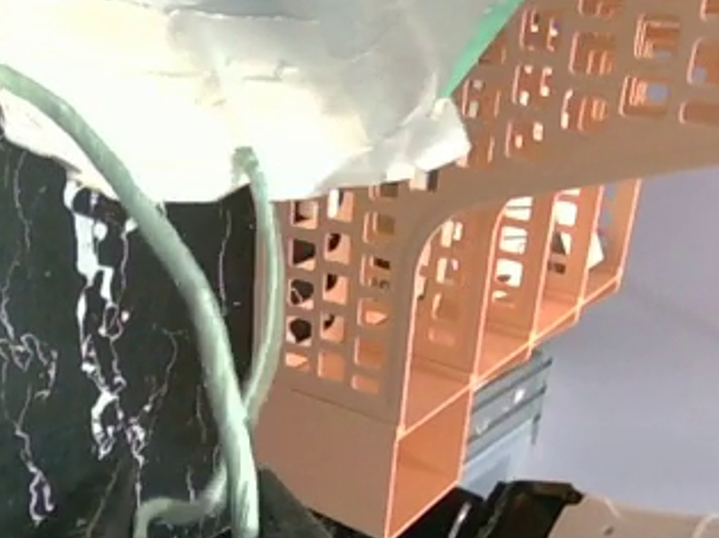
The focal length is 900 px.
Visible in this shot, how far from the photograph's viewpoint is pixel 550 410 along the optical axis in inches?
35.54

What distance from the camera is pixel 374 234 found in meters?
0.424

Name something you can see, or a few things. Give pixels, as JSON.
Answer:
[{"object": "thin pale cord handle", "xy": [193, 294]}]

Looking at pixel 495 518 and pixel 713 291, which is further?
pixel 713 291

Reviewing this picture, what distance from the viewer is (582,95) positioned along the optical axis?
36.1cm

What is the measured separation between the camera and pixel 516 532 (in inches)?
22.87

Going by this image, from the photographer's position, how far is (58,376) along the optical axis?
35.6cm

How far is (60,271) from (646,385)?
63.7 cm

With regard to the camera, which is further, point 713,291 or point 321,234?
point 713,291

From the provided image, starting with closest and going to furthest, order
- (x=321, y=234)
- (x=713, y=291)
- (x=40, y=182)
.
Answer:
(x=40, y=182) < (x=321, y=234) < (x=713, y=291)

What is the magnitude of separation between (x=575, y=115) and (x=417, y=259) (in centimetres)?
8.9

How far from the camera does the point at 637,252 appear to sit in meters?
0.834

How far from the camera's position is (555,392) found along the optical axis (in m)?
0.898

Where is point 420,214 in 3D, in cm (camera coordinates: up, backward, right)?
(2.3, -40.4, 2.5)

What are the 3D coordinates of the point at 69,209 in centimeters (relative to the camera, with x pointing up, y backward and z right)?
(2.4, -34.4, -11.3)

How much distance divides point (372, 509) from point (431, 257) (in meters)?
0.139

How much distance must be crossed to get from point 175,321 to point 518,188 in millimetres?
161

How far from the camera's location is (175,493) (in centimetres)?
44.3
